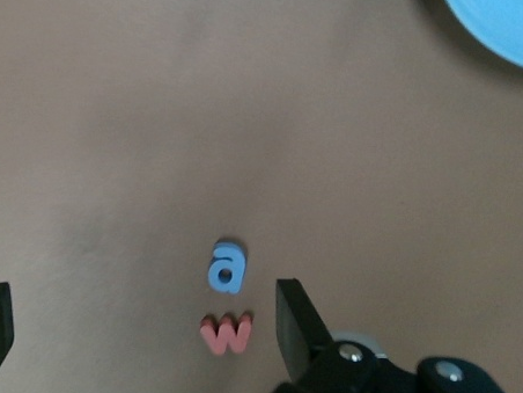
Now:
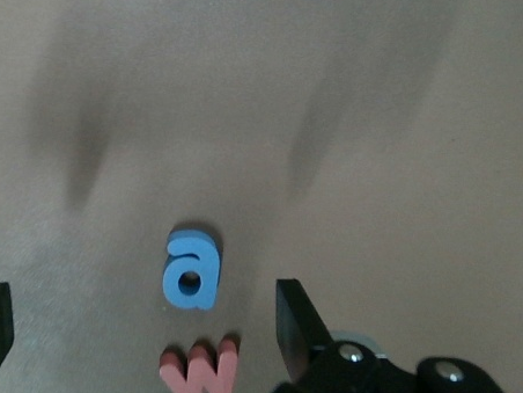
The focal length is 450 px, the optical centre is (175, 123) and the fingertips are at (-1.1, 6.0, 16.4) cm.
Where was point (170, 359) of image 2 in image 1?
[208, 323]
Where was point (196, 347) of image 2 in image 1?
[224, 317]
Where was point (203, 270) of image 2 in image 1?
[234, 268]
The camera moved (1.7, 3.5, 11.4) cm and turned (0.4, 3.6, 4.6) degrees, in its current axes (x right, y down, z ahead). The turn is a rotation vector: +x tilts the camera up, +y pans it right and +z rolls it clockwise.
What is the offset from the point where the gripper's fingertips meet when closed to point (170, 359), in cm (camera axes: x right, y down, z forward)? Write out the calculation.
Match in image 1: (208, 323)
Lens distortion: small
Corrected for the turn = (208, 323) rotated by (-0.4, -3.6, -4.6) degrees = (196, 324)
Shift in y = 324 - 359 = -35 px
Pixels from centre = 324 - 123 = 201 px
Depth = (focal length × move down - pixels from centre × move ahead) / shift = (450 × 3.5 - 201 × 11.4) / (-35) = (1575 - 2291.4) / (-35) = -716.4 / (-35) = 20.5 cm
Right of the camera ≈ -0.2 cm
Down from the camera ≈ 10.9 cm
Offset = (right, down, depth) - fingertips = (-0.2, 10.9, 20.5) - (-1.1, 6.0, 16.4) = (0.9, 4.9, 4.1) cm
Between the fingers? no
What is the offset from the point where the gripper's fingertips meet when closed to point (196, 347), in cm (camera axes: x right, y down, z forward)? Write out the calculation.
Match in image 1: (224, 317)
Lens distortion: small
Corrected for the turn = (224, 317) rotated by (-0.4, -3.6, -4.6) degrees = (211, 316)
Shift in y = 316 - 347 = -31 px
Pixels from centre = 316 - 123 = 193 px
Depth = (focal length × move down - pixels from centre × move ahead) / shift = (450 × 3.5 - 193 × 11.4) / (-31) = (1575 - 2200.2) / (-31) = -625.2 / (-31) = 20.2 cm
Right of the camera = (x - centre x) × depth / focal length = (196 - 175) × 20.2 / 450 = 0.9 cm
Down from the camera = (y - centre y) × depth / focal length = (347 - 123) × 20.2 / 450 = 10.1 cm
Offset = (right, down, depth) - fingertips = (0.9, 10.1, 20.2) - (-1.1, 6.0, 16.4) = (2.0, 4.1, 3.8) cm
Between the fingers? no
